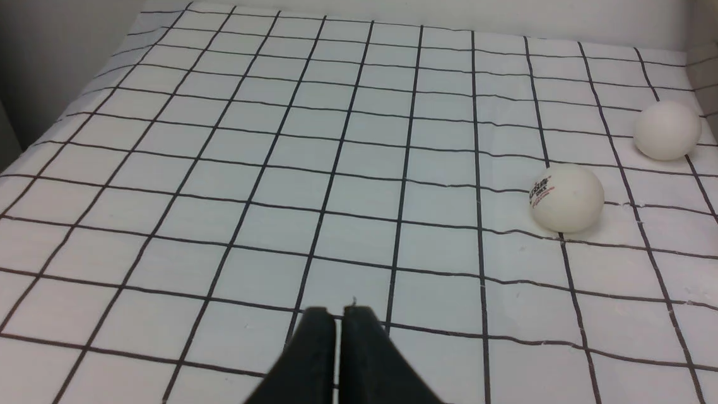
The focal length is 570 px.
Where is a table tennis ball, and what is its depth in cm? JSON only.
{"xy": [567, 195], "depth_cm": 31.2}
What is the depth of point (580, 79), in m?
0.474
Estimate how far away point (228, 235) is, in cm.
33.2
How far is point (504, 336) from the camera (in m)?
0.281
